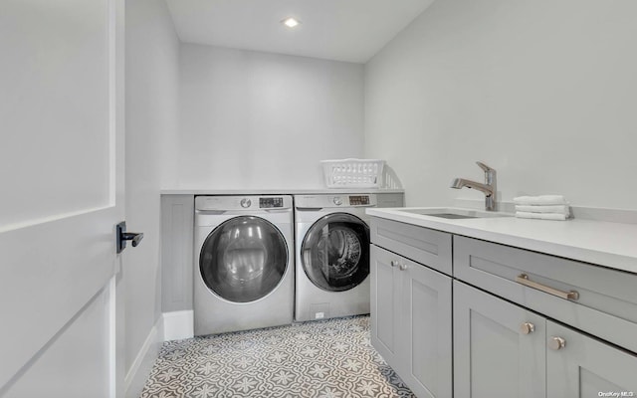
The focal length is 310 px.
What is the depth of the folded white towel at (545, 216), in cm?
128.4
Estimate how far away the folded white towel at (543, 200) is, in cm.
129.7
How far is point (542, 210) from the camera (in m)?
1.292
